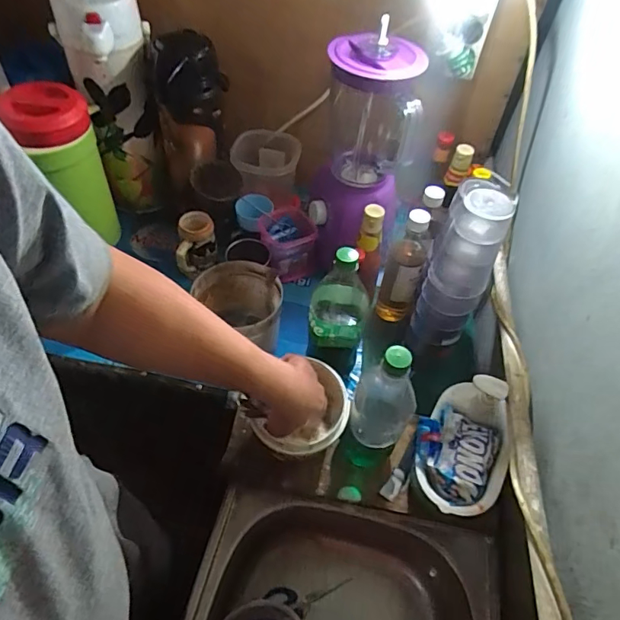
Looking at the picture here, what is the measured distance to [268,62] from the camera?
1057 millimetres

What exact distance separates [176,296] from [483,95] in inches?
28.86

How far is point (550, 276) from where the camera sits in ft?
2.245

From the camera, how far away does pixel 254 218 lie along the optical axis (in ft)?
3.066

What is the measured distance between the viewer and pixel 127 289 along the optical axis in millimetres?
445

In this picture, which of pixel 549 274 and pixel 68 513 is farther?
pixel 549 274

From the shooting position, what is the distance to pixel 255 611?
0.697m

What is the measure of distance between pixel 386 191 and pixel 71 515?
716 mm

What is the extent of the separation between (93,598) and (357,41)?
29.76 inches

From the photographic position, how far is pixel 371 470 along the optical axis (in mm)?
697

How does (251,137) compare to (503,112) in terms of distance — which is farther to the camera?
(251,137)

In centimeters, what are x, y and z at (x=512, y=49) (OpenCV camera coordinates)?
(31.6, -40.7, 72.9)

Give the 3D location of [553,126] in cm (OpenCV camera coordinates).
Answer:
(40.7, -30.7, 78.0)

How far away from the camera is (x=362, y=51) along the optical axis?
718mm

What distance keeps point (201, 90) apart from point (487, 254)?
1.975 ft

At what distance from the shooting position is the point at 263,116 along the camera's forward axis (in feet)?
3.815

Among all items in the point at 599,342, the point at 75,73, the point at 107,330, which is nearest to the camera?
the point at 107,330

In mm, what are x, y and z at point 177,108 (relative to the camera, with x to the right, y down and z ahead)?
(-251, -381, 882)

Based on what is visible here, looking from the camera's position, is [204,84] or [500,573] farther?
[204,84]

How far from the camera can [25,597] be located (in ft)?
0.832

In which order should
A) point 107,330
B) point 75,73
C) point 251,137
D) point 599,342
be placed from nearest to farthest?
point 107,330 → point 599,342 → point 75,73 → point 251,137

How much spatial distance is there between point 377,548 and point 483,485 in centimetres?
25.0

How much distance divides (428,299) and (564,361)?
210 millimetres
